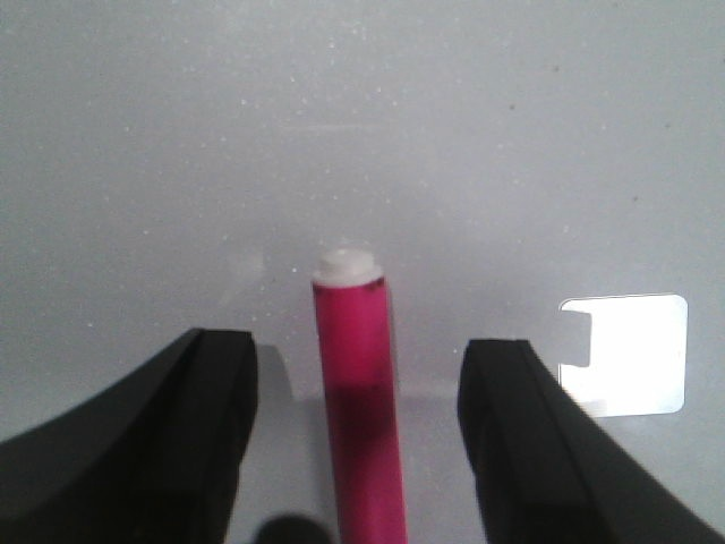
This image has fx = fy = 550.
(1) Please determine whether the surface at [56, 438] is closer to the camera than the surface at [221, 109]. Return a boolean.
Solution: true
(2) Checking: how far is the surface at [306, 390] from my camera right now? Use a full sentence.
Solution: The distance between the lens and the surface at [306, 390] is 13.3 cm.
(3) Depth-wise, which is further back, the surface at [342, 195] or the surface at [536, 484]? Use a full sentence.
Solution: As for the surface at [342, 195] and the surface at [536, 484], the farther away is the surface at [342, 195].
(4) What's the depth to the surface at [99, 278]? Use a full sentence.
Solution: Along the camera's viewing axis, the surface at [99, 278] is 13.0 cm out.
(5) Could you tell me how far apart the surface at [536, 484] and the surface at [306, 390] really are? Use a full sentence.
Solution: The straight-line distance between the surface at [536, 484] and the surface at [306, 390] is 6.9 cm.
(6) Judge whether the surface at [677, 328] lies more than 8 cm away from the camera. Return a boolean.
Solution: true
